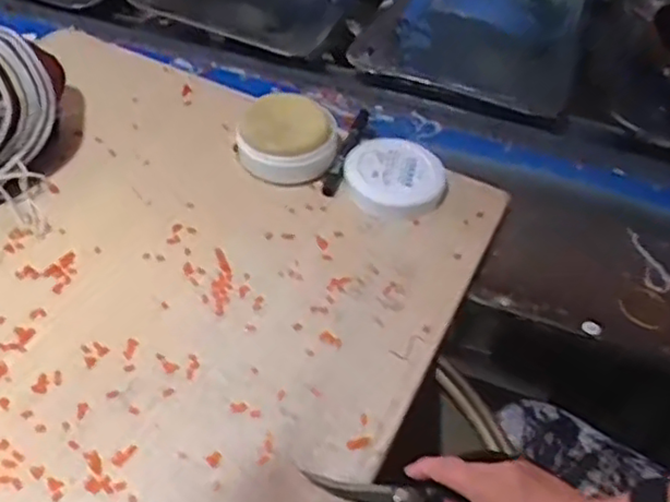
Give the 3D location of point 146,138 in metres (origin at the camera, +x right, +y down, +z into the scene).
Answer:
(-0.208, -0.125, 0.752)

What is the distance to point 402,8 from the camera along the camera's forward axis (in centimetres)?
102.2

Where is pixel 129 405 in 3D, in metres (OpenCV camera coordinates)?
(-0.160, 0.120, 0.528)

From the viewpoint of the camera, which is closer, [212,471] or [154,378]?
[212,471]

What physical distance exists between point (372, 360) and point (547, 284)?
0.195 metres

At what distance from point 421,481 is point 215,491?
15.0 centimetres

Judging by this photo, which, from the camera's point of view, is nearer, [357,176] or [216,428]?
[216,428]

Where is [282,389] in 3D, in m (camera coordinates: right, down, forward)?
(-0.043, 0.111, 0.547)

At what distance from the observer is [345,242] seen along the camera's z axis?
66.3cm

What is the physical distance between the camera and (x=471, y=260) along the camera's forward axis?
67.0cm

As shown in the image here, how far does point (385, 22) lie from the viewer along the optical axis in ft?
3.446

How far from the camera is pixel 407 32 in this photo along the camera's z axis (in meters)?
1.052

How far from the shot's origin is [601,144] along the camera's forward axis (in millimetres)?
760

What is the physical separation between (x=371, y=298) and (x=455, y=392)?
11.1 centimetres

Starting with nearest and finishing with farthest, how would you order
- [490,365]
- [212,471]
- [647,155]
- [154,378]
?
[212,471]
[154,378]
[647,155]
[490,365]

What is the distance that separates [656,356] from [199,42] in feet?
2.277

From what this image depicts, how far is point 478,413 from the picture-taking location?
58.2 cm

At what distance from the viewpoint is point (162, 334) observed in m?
0.574

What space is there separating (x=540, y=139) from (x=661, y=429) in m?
0.527

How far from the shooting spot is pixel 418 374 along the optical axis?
0.564 meters

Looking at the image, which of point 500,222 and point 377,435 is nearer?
point 377,435

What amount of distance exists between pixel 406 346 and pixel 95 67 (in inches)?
20.08

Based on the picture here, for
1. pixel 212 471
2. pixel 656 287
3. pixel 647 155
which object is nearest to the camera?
pixel 212 471
